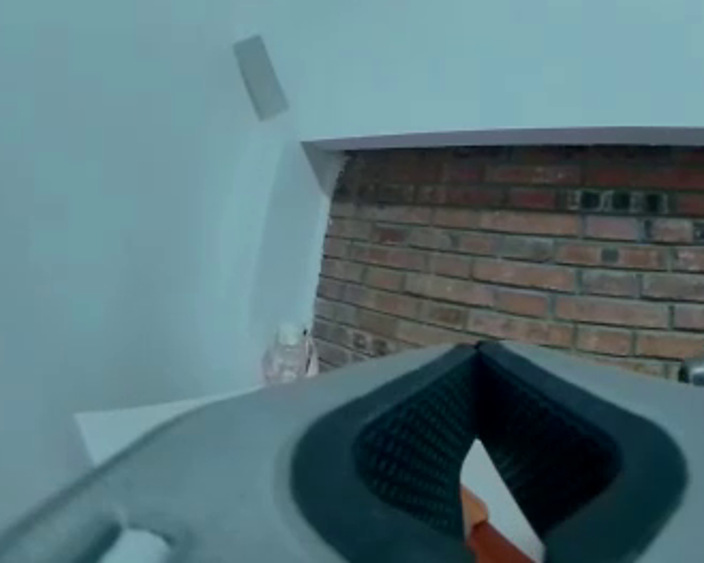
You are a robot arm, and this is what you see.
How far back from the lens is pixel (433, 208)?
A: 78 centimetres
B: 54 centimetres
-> A: 78 centimetres
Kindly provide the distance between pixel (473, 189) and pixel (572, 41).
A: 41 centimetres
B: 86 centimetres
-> A: 41 centimetres
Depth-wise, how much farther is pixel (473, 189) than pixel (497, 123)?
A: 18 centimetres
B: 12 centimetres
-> A: 18 centimetres
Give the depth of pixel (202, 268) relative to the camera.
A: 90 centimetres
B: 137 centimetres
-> A: 90 centimetres
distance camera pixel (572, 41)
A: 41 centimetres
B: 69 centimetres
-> A: 41 centimetres
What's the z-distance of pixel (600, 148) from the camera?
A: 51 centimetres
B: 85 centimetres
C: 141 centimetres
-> A: 51 centimetres
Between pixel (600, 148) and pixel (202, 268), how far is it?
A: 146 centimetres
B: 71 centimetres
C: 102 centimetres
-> C: 102 centimetres
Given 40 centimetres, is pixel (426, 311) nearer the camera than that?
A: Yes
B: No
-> B: No
